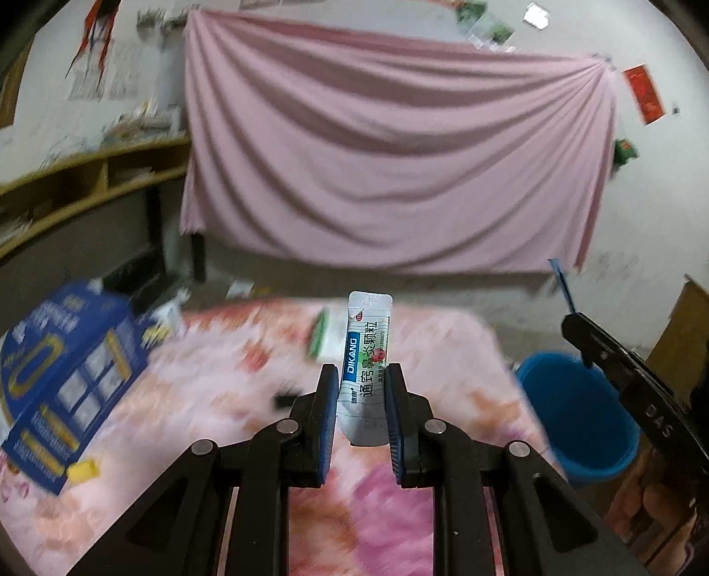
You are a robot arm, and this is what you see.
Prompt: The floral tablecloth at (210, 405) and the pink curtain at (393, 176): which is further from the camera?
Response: The pink curtain.

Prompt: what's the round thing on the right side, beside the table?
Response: it's a blue plastic basin or bucket.

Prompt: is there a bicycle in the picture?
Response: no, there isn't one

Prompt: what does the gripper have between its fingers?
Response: it's holding a slim white and blue packet with chinese writing on it.

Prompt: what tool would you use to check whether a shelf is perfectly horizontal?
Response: a spirit level

